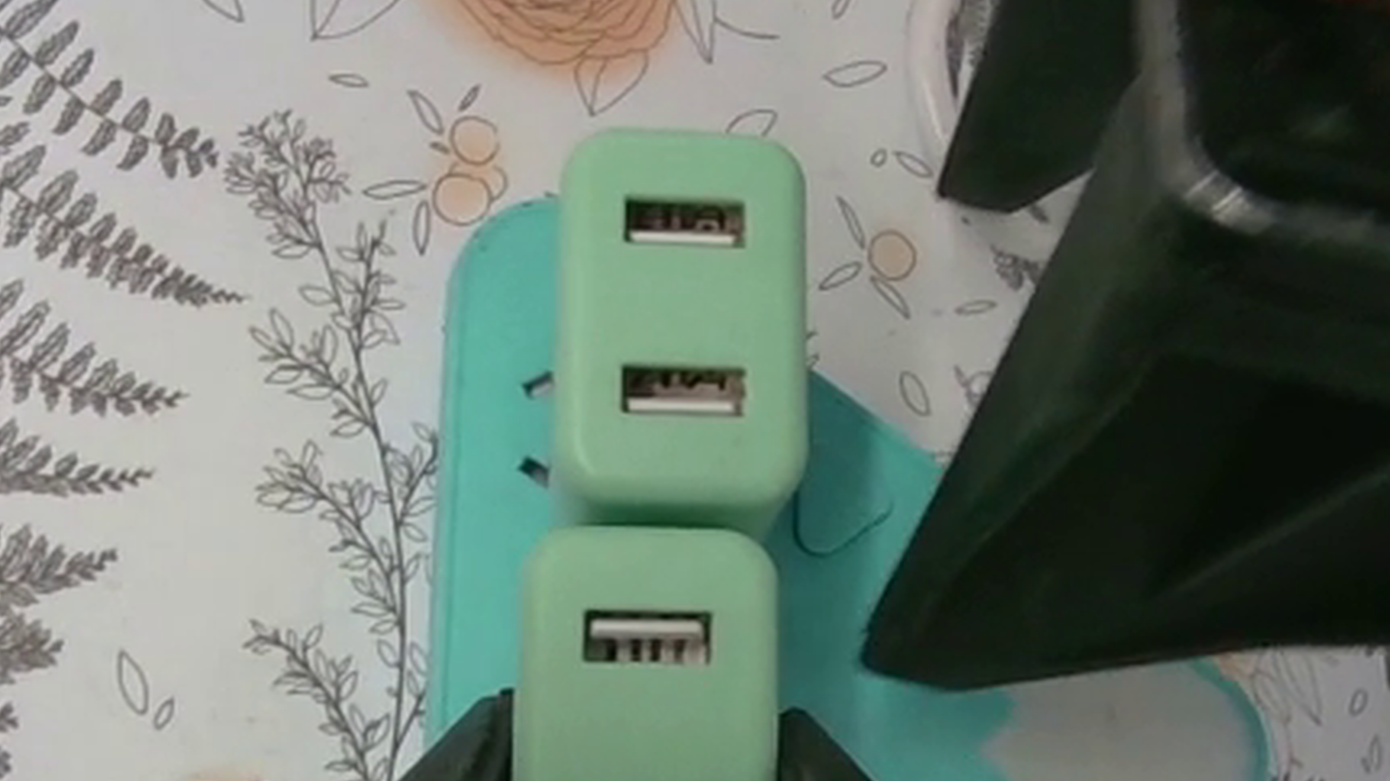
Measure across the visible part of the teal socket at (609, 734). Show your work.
Actual size: about 2.5 cm
Opposite edges: (514, 734), (775, 734)
Size in pixels = 775 - 514 = 261 px
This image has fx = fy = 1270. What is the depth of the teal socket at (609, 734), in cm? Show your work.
Depth = focal length * actual size / size in pixels = 1270 * 2.5 / 261 = 12.2 cm
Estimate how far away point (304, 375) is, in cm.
19.6
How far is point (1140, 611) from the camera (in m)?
0.126
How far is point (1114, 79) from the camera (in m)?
0.186
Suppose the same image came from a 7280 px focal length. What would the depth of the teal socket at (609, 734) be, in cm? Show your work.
Depth = focal length * actual size / size in pixels = 7280 * 2.5 / 261 = 69.7 cm
